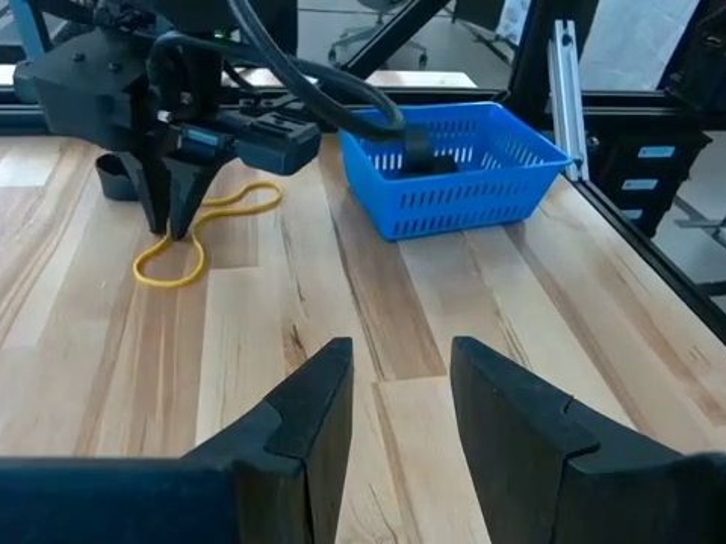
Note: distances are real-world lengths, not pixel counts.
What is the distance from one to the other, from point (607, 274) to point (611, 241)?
0.150 feet

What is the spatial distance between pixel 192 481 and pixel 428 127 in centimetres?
41.1

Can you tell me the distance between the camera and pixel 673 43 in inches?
86.45

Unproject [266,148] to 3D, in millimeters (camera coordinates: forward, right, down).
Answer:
(267, -52, -67)

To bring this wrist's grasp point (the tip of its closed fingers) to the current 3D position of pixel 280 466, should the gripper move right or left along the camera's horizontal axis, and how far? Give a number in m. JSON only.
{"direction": "left", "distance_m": 0.019}

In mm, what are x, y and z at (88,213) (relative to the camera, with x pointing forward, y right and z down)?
(358, -201, -43)

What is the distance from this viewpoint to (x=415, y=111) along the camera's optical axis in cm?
40.5

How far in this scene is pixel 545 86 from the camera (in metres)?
0.482

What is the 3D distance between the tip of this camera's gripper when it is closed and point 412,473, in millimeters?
136

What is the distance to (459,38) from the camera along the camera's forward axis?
3.661m

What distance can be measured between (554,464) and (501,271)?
0.290m

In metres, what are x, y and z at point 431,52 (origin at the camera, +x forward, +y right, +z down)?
(3.356, 0.471, -1.506)

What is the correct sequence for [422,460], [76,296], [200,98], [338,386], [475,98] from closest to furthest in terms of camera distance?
[338,386]
[422,460]
[200,98]
[76,296]
[475,98]

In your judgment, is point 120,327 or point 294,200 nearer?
point 120,327

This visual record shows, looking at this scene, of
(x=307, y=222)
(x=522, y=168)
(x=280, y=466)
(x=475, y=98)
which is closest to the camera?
(x=280, y=466)

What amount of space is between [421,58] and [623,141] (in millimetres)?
2965

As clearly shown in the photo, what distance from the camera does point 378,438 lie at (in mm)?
236

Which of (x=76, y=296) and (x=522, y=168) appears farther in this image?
(x=522, y=168)

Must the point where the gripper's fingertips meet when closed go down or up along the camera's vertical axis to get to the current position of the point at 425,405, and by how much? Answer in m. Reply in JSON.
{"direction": "down", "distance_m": 0.049}

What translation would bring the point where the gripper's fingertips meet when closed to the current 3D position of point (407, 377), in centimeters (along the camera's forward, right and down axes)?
(15.6, 1.4, 3.7)

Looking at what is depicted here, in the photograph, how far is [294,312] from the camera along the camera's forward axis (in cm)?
29.7

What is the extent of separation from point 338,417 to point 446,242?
0.296m

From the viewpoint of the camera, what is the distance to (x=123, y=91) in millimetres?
238

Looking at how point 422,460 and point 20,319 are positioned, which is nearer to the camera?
point 422,460

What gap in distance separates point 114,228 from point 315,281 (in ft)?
0.503

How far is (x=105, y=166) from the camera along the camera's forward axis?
0.378m

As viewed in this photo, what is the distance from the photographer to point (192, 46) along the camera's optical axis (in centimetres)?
25.2
